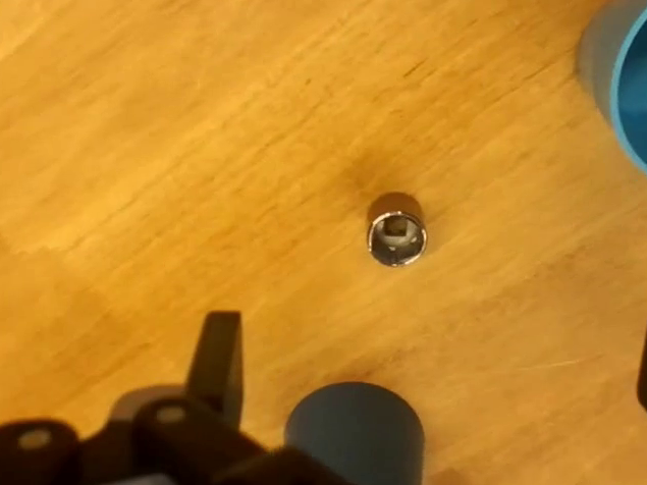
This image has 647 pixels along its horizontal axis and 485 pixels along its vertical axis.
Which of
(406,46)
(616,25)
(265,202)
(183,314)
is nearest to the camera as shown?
(616,25)

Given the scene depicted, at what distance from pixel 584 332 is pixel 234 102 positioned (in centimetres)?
20.3

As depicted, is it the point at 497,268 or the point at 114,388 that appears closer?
the point at 497,268

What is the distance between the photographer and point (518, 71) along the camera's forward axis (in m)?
0.327

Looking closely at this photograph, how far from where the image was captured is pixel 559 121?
1.096ft

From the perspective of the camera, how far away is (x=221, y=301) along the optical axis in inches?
14.90

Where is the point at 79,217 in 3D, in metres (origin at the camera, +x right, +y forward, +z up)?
(-0.120, 0.367, 0.012)

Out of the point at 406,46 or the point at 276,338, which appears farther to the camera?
the point at 276,338

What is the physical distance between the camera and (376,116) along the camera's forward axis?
1.111ft

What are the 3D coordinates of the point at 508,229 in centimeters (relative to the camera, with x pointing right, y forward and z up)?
(8.7, 35.4, 0.6)

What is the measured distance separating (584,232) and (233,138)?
0.556 feet

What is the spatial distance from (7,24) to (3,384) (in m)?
0.192

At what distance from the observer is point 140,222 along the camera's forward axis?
1.199 ft

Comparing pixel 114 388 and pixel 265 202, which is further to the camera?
pixel 114 388

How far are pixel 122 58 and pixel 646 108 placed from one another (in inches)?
9.13

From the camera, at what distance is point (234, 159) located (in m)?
0.350

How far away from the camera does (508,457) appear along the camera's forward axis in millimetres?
400

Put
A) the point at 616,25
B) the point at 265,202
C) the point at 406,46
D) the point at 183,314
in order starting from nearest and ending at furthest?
the point at 616,25 < the point at 406,46 < the point at 265,202 < the point at 183,314

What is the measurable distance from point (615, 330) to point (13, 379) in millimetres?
316

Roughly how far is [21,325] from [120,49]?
15.7cm

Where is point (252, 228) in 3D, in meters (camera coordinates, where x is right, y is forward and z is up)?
(-0.035, 0.363, 0.007)

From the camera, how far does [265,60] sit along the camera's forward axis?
1.092 ft

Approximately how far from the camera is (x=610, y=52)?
25.8 cm
